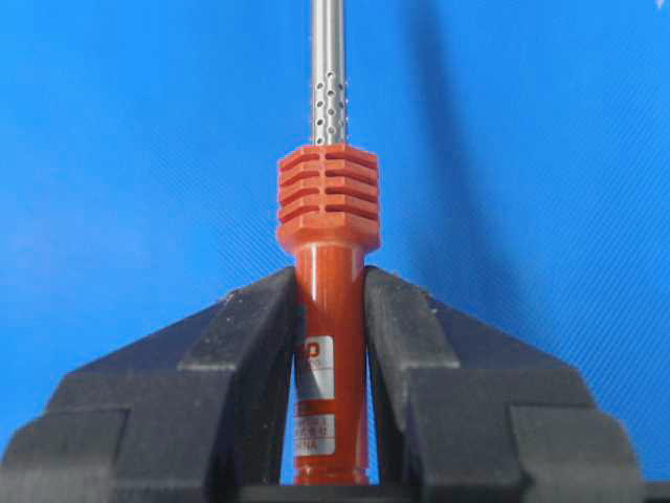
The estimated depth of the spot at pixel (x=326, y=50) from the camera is 160 mm.
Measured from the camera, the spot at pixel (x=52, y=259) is 235 mm away.
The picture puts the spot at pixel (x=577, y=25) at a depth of 187 mm.
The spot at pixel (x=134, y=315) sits 215 mm from the camera.
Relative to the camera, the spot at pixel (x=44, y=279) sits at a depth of 234 mm.
